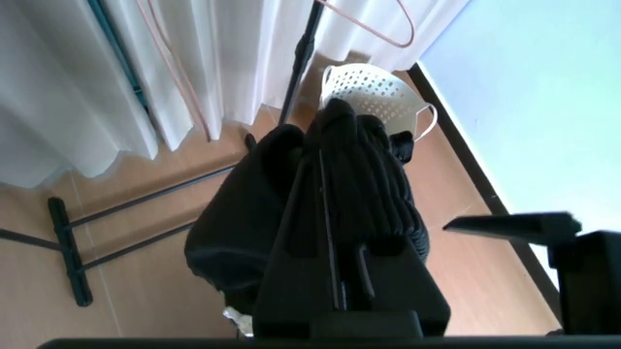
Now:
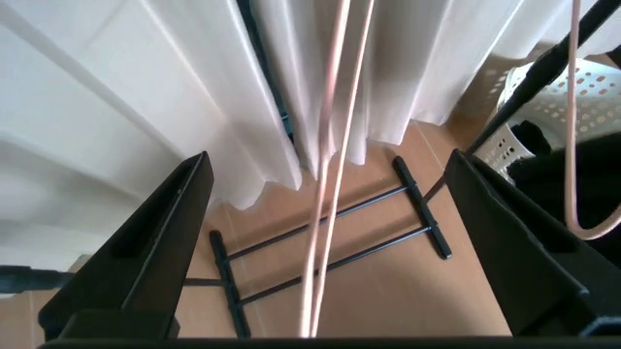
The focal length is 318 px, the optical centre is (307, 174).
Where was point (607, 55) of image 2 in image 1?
[407, 72]
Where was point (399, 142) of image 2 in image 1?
[251, 123]
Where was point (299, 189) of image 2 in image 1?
[155, 158]
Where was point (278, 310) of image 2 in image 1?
[126, 272]
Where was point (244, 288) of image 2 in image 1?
[87, 253]
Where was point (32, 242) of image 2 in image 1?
out of view
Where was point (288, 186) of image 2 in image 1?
[143, 155]
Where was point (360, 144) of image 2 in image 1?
[211, 118]
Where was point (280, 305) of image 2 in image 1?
[129, 267]
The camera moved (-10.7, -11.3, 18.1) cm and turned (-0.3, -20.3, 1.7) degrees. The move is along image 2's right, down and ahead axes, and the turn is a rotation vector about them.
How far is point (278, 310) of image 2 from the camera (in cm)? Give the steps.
Same point in image 1: (126, 272)
Lens distortion: small
Without the rotation = (126, 272) rotated by (0.3, 20.3, -1.7) degrees = (257, 262)
Disparity in y = 262 - 310 = -48 px
Pixels from centre = 262 - 174 = 88 px
Depth = (focal length × move down - pixels from centre × move ahead) / disparity = (318 × (-11.3) - 88 × 18.1) / (-48) = (-3593.4 - 1592.8) / (-48) = -5186.2 / (-48) = 108.0 cm
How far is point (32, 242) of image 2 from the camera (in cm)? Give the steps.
Same point in image 1: out of view, so can't triangulate
Estimated depth ≈ 90.4 cm
